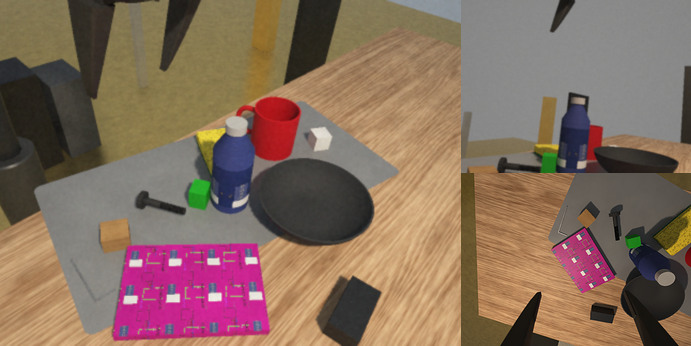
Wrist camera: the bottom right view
Q: Which is more near to the fingers, the bowl or the block at (x=586, y=218)?
(A) the bowl
(B) the block
A: (B) the block
Q: Fingertips to the bottle: how far?
(A) 36.5 centimetres
(B) 19.9 centimetres
A: (B) 19.9 centimetres
Q: Figure out whether the sponge at (x=675, y=233) lies left or right of the hand.
(A) right
(B) left
A: (A) right
Q: The gripper tips — how far from the hex key?
(A) 28.5 centimetres
(B) 52.6 centimetres
(C) 179.4 centimetres
(D) 97.2 centimetres
A: (A) 28.5 centimetres
